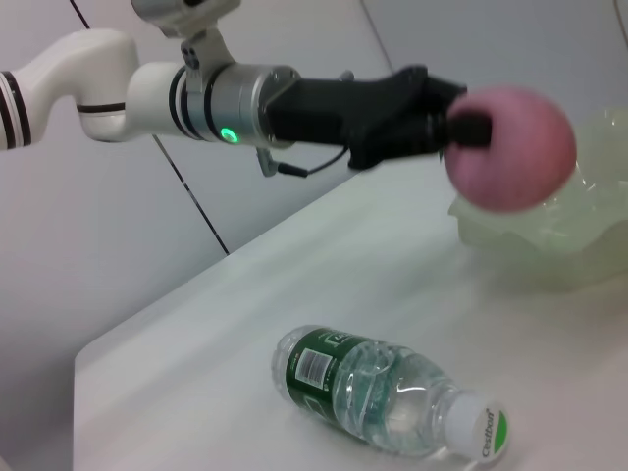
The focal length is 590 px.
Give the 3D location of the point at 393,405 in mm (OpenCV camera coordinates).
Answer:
(41, 94, 333)

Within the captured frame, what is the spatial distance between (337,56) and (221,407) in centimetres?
55.8

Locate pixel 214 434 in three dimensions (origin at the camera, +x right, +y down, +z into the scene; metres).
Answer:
(-0.084, 0.156, 0.471)

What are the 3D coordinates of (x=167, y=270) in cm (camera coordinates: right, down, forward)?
(-22.3, 4.9, 86.9)

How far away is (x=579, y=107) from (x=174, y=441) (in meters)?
0.504

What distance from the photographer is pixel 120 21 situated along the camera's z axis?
2.554ft

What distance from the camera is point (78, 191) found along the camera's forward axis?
0.805 metres

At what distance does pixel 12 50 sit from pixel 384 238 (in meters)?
0.516

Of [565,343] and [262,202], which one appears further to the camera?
[262,202]

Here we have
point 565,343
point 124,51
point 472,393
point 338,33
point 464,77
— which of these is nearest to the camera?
point 472,393

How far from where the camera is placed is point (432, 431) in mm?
317

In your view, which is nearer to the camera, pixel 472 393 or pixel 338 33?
pixel 472 393

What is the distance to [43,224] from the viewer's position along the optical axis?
0.797 m

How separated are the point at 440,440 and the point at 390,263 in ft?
0.941

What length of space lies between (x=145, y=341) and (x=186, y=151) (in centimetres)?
28.4

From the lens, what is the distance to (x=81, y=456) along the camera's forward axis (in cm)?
54.1

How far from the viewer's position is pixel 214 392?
1.731ft

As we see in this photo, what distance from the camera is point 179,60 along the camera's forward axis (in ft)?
2.663

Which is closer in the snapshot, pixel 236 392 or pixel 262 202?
pixel 236 392

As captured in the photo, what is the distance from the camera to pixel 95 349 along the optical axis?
76.7 cm

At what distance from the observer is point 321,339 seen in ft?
1.300

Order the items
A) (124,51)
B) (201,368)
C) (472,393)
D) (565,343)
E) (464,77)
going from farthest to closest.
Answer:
(464,77), (201,368), (124,51), (565,343), (472,393)

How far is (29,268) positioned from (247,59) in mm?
410
